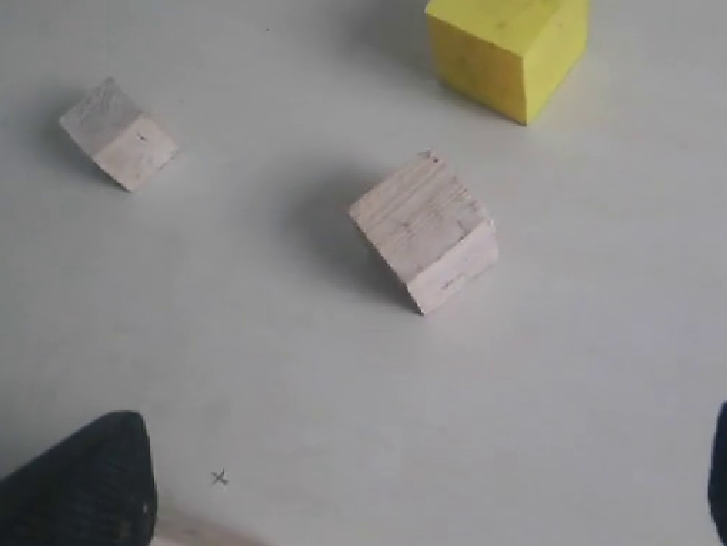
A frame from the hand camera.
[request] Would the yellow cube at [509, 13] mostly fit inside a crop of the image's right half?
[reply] Yes.
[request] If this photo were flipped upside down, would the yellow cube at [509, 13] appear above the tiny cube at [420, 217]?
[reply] No.
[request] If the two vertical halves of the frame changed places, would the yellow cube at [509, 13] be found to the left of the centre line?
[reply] Yes.
